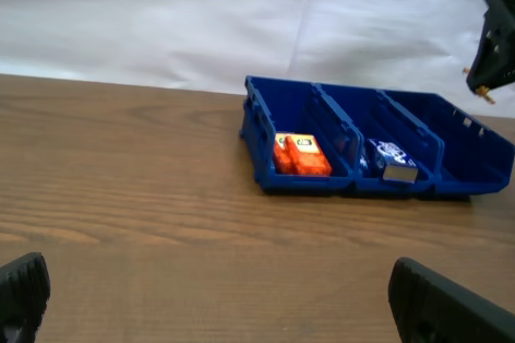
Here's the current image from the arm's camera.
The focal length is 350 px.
the orange box at (310, 162) left/right from fingers:
Right: 0.090 m.
sideways move to the blue packet at (392, 164):
Right: 0.175 m.
viewer distance to the orange box at (310, 162):
0.386 m.
